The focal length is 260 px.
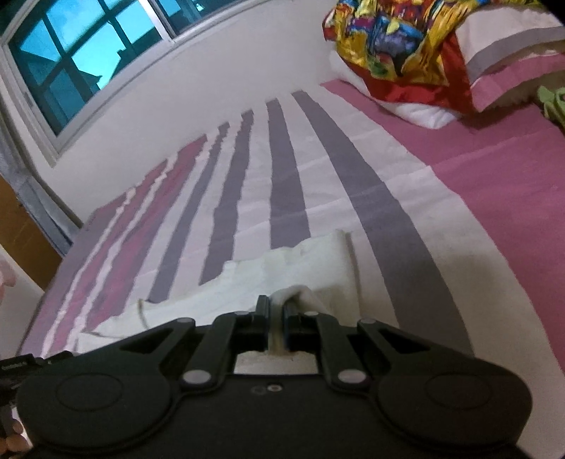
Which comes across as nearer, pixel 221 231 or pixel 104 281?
pixel 221 231

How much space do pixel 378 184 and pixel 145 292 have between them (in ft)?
1.181

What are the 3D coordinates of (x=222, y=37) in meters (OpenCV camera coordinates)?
(-0.197, -0.749, 0.756)

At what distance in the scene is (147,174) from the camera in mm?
1033

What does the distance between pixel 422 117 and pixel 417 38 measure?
13.3cm

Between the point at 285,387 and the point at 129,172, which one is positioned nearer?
the point at 285,387

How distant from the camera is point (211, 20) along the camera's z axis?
0.730 metres

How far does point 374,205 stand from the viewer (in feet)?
0.899

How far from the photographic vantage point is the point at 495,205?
0.193 meters

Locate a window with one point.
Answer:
(67,67)

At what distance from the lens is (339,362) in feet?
0.205

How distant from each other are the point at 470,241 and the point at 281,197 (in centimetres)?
25.6

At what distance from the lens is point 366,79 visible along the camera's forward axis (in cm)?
41.1

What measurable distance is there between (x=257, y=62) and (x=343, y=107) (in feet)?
1.621

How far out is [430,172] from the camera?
268mm

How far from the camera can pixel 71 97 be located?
0.861 m

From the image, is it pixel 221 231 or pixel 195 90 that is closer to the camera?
pixel 221 231

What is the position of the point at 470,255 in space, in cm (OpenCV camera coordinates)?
(16.5, 1.3, 17.8)
